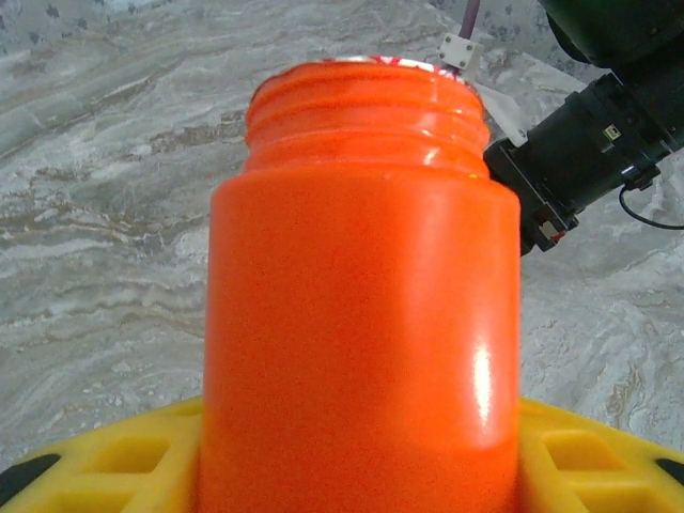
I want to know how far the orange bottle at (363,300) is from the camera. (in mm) roughly 53 mm
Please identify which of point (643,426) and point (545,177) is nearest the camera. point (545,177)
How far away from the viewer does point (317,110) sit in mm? roughly 60 mm
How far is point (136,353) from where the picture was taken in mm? roughly 266 mm
